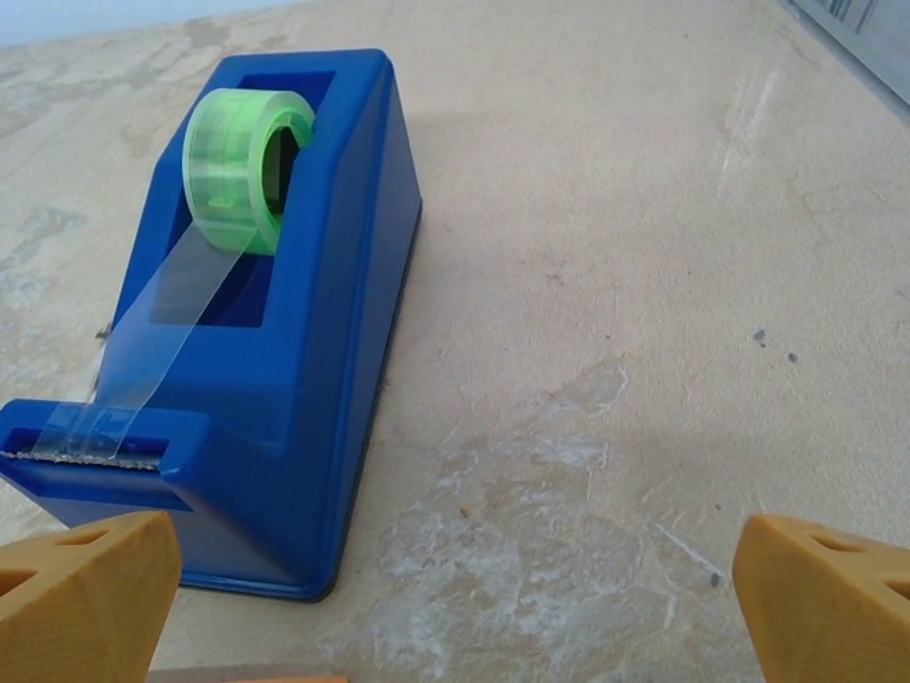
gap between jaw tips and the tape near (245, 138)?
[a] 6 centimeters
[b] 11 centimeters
b

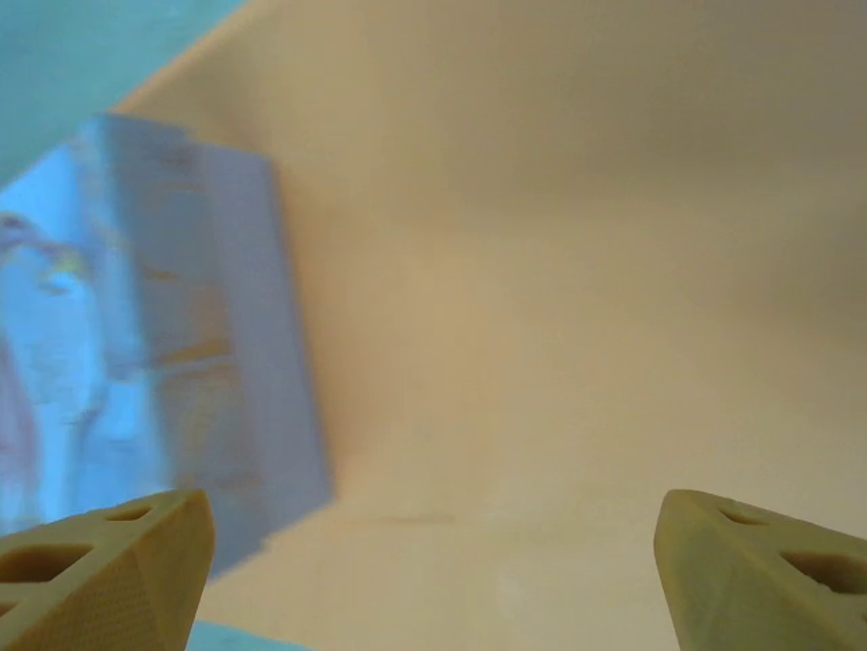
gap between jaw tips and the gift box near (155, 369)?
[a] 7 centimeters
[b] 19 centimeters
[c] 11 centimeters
c

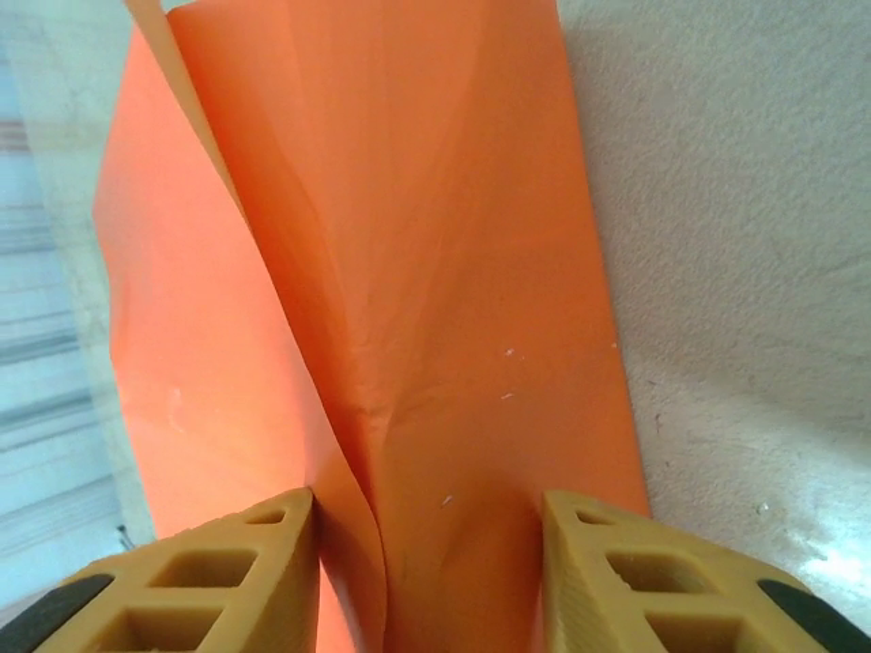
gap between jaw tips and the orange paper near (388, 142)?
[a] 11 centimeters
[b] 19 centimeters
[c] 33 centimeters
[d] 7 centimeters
d

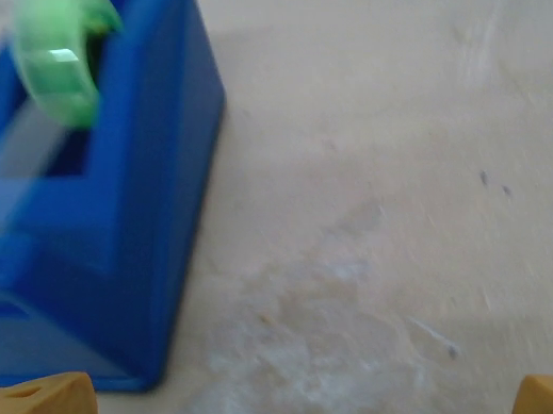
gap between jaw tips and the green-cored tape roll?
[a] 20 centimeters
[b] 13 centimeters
b

